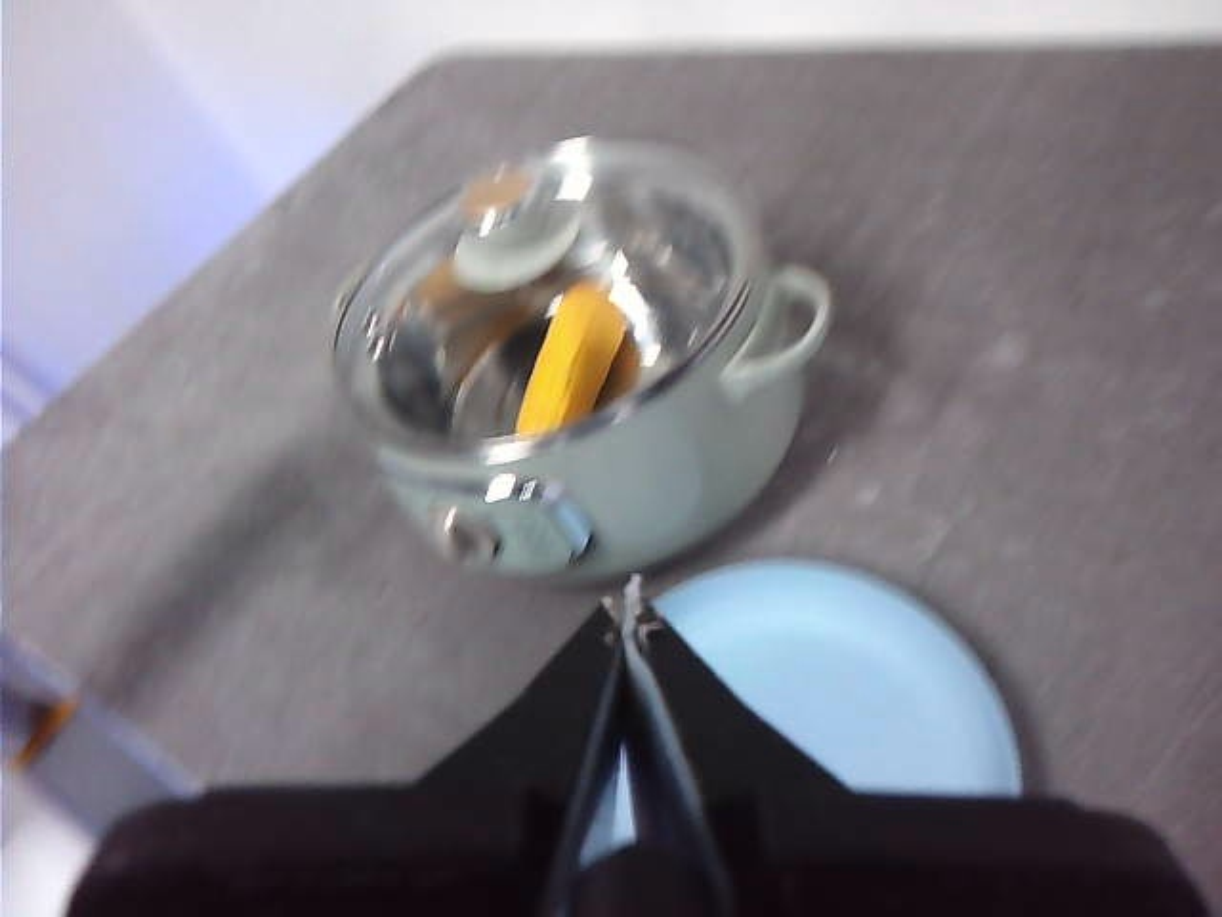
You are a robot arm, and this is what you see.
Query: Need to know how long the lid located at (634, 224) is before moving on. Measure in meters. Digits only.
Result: 0.223
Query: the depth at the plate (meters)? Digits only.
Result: 0.419
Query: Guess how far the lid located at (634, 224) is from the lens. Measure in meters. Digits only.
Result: 0.520
